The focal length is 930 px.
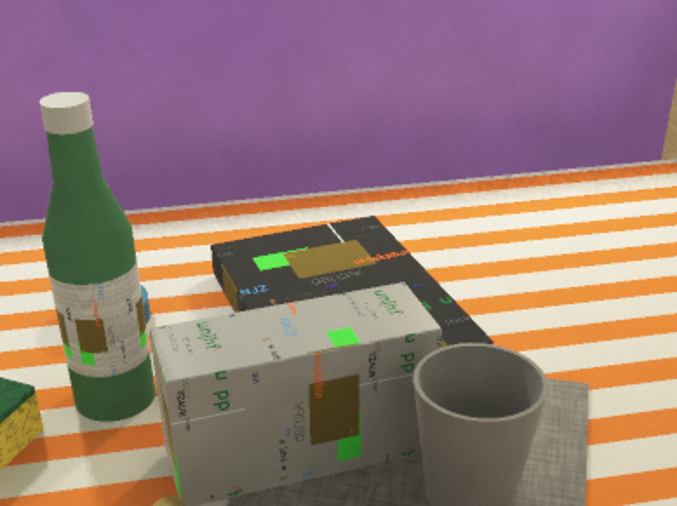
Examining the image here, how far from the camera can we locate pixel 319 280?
77.7cm

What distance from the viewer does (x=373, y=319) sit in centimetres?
59.1

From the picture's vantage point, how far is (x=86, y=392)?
65.3 centimetres

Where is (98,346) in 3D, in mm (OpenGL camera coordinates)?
(-166, -65, -632)

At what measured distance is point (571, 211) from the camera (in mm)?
962

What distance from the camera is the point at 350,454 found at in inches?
23.78

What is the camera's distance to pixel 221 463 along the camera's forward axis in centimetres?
57.2

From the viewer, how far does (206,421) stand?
0.55m

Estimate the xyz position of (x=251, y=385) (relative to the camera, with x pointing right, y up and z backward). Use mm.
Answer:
(-52, -80, -552)

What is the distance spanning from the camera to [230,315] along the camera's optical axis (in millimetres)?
596

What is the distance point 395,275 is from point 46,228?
0.985 feet

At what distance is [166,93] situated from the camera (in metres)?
1.02

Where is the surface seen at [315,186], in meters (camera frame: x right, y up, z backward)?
(-0.027, 0.078, -1.104)
